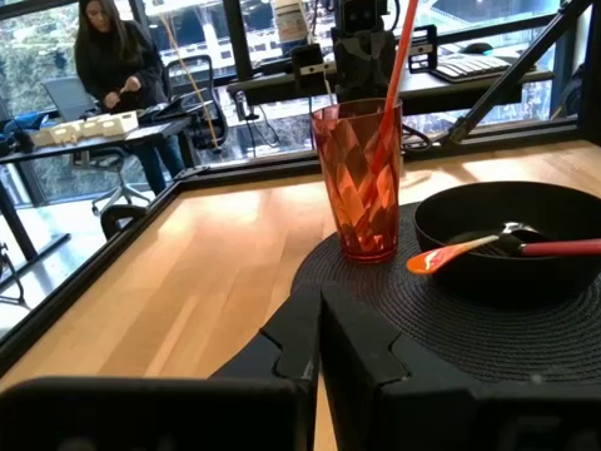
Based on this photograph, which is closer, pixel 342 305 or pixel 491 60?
pixel 342 305

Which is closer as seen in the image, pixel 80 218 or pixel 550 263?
pixel 550 263

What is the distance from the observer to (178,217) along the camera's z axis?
70.2 centimetres

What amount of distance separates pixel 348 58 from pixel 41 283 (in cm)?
270.8

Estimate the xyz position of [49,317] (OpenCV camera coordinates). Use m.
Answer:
(-0.285, 0.104, 0.440)

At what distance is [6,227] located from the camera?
317.1 centimetres

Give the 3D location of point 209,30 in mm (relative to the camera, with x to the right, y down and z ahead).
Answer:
(-731, -1558, 3205)

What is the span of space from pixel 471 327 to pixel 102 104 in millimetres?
2864

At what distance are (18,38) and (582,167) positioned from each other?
4.155m

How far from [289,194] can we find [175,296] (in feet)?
1.018

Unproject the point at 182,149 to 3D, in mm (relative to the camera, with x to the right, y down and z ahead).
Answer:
(-766, -487, 2575)

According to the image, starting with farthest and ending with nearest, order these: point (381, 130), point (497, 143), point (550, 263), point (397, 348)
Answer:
point (497, 143) → point (381, 130) → point (550, 263) → point (397, 348)

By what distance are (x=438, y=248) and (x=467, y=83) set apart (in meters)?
0.830

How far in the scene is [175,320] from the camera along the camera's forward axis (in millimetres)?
422

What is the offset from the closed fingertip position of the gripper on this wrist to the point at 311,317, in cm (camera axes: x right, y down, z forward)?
(-0.3, -0.2, -3.0)

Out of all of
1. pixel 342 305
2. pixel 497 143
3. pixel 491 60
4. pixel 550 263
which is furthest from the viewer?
pixel 491 60

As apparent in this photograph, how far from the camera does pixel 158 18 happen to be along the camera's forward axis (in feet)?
10.361

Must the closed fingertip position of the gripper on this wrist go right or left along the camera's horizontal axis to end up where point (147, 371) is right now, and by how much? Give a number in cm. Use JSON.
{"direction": "left", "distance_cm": 14.2}

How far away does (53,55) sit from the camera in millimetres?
3344

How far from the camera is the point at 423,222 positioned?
1.447 feet

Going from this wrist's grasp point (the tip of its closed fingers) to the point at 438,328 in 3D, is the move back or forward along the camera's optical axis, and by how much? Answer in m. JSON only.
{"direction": "forward", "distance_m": 0.235}

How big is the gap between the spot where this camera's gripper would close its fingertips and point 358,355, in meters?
0.044

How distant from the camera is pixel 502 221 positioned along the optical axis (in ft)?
1.524

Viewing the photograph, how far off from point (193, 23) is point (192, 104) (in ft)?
2.564

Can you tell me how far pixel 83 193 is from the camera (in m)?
3.749

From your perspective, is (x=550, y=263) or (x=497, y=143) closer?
(x=550, y=263)

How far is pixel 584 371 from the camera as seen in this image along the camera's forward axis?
0.282 meters
